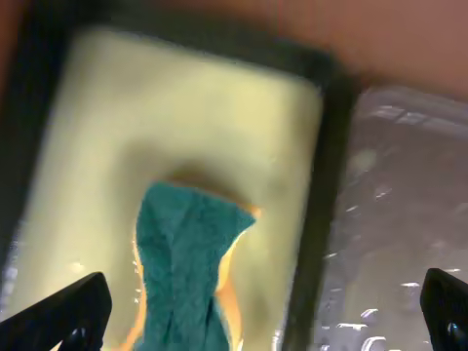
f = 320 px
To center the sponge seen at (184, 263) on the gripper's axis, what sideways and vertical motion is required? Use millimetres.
The gripper should go 45 millimetres left and 49 millimetres down.
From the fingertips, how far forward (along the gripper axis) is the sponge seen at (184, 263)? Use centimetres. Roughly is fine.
The sponge seen at (184, 263) is 7 centimetres ahead.
